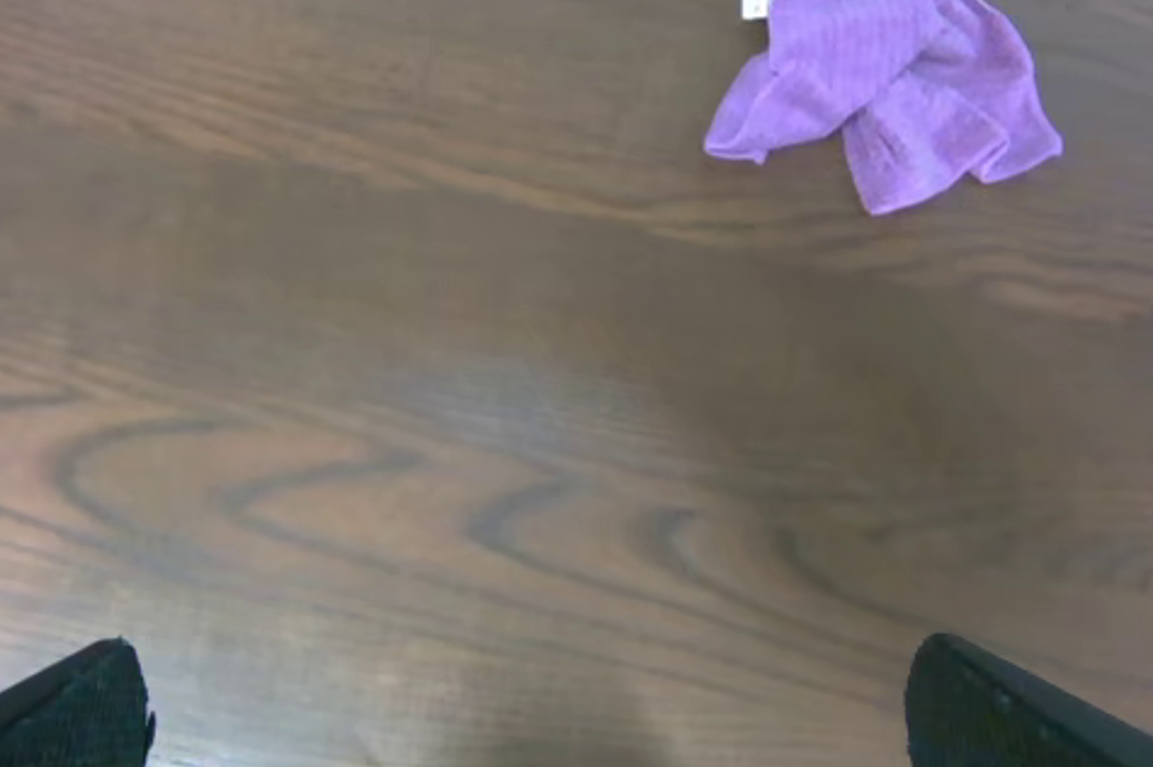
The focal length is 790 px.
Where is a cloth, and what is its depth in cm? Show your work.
Pixel: (896, 61)
Edges: (770, 45), (1060, 151)
Size in pixels = sqrt((1060 - 770)^2 + (151 - 45)^2) = 309 px
Real size ≈ 21.5 cm
Depth = focal length * real size / size in pixels = 790 * 21.5 / 309 = 55.0 cm
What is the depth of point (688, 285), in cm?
50.2
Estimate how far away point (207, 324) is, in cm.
46.8
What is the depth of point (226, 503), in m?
0.431
